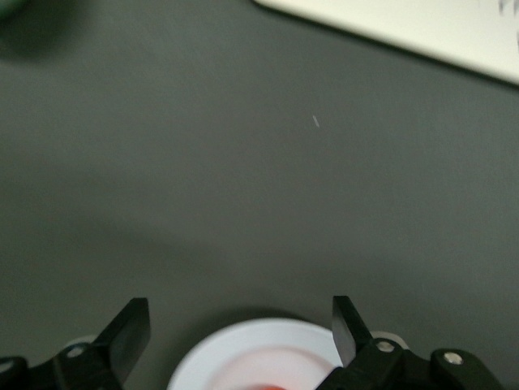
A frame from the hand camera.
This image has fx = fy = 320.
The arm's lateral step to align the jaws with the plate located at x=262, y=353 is 1.0 centimetres to the right.
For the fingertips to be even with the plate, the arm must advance 14.7 centimetres.
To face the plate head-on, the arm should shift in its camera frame down.
